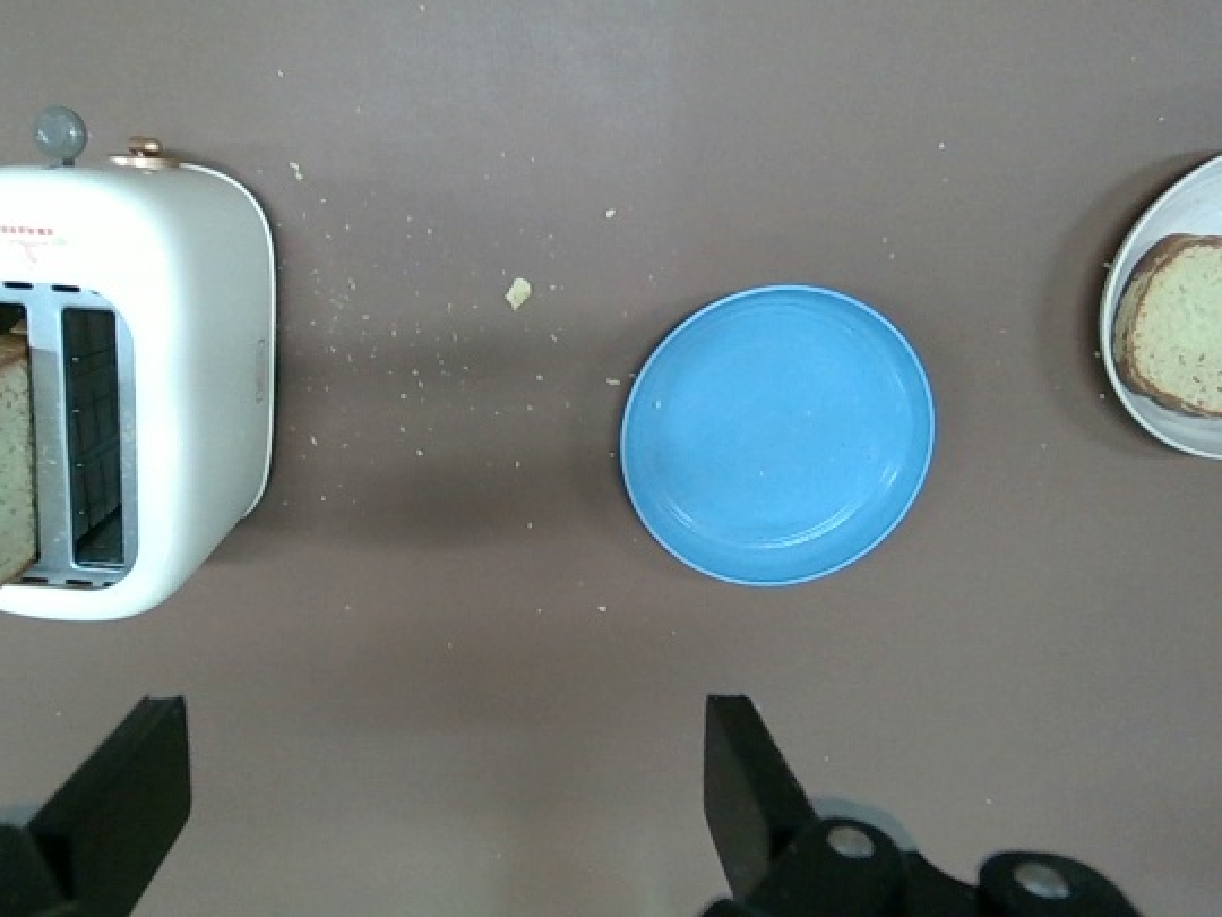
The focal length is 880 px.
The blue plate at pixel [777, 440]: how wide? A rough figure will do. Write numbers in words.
Eight inches
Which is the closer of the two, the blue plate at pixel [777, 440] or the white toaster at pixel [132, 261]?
The white toaster
